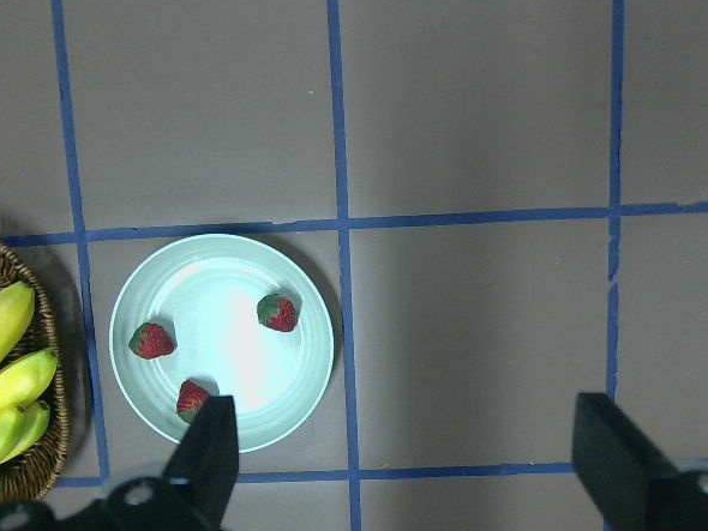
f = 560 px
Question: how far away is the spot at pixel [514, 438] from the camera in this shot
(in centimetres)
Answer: 52.0

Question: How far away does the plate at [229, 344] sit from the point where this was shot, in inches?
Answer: 20.3

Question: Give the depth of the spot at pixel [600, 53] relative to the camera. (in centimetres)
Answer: 47.5

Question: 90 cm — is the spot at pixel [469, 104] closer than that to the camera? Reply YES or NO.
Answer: YES

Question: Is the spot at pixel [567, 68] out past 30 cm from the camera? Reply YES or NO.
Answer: YES

